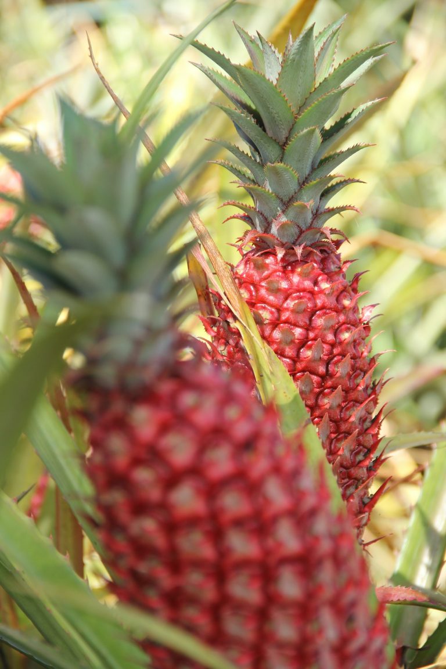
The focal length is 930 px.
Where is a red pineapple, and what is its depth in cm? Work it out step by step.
Position in the image: (304, 244)
Opposite edges: (259, 35), (360, 533)
Size in the image = sqrt((360 - 259)**2 + (533 - 35)**2) = 508 px
Physical size ~ 30.0 cm
Depth = focal length * physical size / size in the image = 930 * 30.0 / 508 = 54.9 cm
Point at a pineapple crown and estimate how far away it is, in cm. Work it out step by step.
Position in the image: (290, 131)
Opposite edges: (286, 243), (294, 40)
Size in the image = sqrt((294 - 286)**2 + (243 - 40)**2) = 203 px
Physical size ~ 12.0 cm
Depth = focal length * physical size / size in the image = 930 * 12.0 / 203 = 55.0 cm
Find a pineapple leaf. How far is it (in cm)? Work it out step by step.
Position in the image: (298, 71)
Opposite edges: (292, 110), (310, 25)
Size in the image = sqrt((310 - 292)**2 + (110 - 25)**2) = 87 px
Physical size ~ 5.0 cm
Depth = focal length * physical size / size in the image = 930 * 5.0 / 87 = 53.4 cm
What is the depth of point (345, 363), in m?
0.541
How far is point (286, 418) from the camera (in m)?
0.492
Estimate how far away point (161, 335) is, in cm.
38.3
